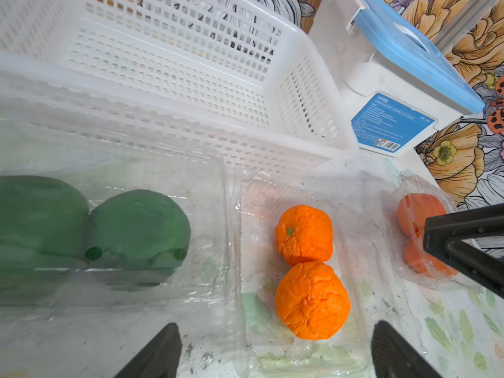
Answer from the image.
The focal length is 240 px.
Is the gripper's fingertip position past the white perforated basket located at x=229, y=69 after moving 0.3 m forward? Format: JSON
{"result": false}

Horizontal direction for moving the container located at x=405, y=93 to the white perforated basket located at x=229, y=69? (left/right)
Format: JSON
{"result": "left"}

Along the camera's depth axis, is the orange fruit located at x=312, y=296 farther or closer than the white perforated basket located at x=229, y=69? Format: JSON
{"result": "closer"}

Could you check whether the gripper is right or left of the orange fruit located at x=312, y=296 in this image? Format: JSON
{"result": "left"}

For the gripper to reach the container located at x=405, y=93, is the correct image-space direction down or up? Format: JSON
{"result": "up"}

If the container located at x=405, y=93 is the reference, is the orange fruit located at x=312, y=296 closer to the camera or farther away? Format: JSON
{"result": "closer"}

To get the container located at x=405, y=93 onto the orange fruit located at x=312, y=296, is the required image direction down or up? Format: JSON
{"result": "down"}

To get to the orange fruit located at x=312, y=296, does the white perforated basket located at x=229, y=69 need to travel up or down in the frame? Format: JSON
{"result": "down"}

